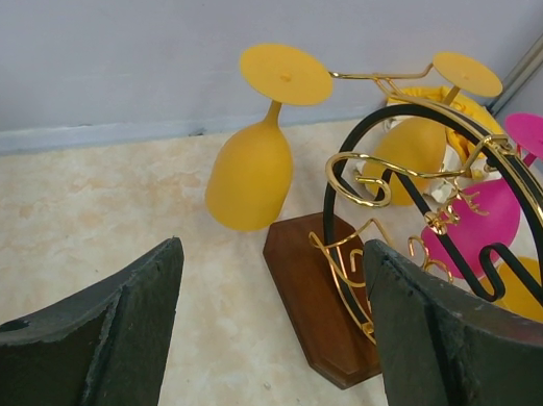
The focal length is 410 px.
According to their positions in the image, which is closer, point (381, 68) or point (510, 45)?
point (381, 68)

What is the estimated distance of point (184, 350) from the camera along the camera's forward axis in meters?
0.434

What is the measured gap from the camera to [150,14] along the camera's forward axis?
46.8cm

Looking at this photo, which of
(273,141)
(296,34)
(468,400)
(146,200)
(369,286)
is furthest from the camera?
(296,34)

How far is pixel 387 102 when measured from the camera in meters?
0.741

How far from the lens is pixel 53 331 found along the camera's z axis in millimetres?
70

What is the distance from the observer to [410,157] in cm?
46.2

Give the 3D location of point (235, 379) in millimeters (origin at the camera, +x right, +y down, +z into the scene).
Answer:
(-38, 186, 429)

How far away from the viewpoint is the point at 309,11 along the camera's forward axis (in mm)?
541

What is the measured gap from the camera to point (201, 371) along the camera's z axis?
0.426m

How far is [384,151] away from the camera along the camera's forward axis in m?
0.493

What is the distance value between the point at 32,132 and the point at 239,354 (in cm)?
39.5

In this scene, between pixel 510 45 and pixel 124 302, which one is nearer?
pixel 124 302

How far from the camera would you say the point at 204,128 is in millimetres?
631

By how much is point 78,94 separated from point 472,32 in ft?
2.072

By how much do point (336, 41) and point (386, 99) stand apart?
7.66 inches

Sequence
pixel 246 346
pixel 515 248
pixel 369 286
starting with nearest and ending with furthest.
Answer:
pixel 369 286 → pixel 246 346 → pixel 515 248

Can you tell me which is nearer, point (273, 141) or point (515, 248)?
point (273, 141)

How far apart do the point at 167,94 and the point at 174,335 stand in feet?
1.075

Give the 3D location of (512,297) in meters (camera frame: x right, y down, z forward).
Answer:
(0.228, 0.089, 0.384)

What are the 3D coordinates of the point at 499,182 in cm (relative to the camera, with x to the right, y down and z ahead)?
(22.6, -2.0, 40.0)

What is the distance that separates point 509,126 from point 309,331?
0.290 metres

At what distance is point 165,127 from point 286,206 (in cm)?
21.7
